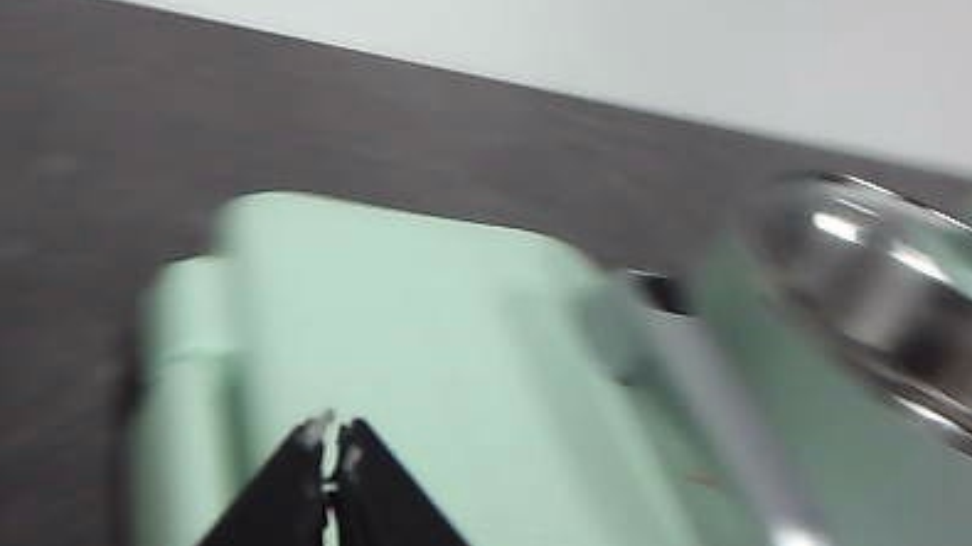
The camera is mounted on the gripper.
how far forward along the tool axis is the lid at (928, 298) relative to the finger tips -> Looking down the gripper's axis, the fingertips are behind the lid at (928, 298) by 29.7 cm.
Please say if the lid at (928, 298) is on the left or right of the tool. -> With respect to the fingers, the lid at (928, 298) is located on the right.
